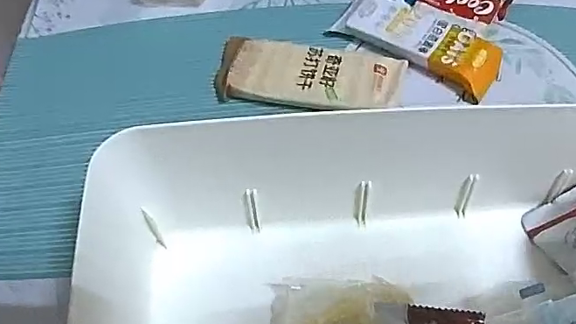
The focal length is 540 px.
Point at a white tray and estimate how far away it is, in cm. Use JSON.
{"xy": [189, 301], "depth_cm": 28.4}
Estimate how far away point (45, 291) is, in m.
0.290
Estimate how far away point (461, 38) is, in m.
0.359
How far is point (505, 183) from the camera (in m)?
0.286
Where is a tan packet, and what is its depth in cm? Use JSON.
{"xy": [256, 67], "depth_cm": 35.8}
